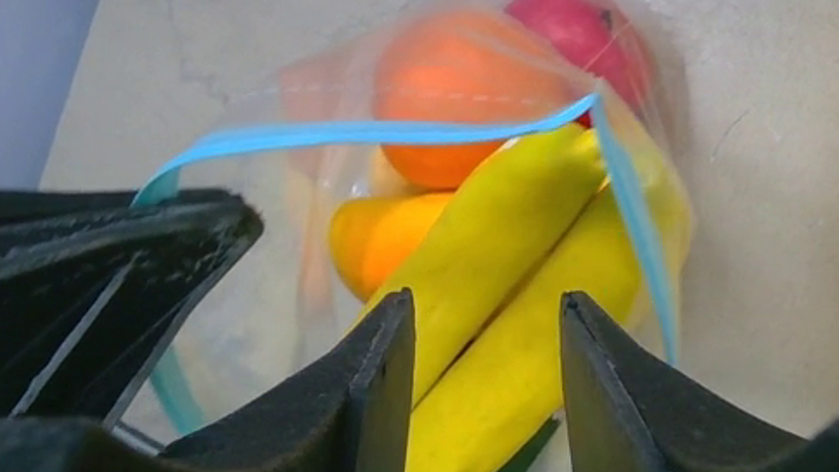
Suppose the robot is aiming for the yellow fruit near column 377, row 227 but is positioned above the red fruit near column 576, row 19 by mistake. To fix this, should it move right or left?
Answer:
left
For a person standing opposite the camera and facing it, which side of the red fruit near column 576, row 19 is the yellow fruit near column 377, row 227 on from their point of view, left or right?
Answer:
right
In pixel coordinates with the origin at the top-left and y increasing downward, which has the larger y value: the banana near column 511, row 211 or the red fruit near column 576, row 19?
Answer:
the banana
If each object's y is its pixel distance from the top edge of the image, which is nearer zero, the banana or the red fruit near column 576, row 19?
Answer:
the red fruit
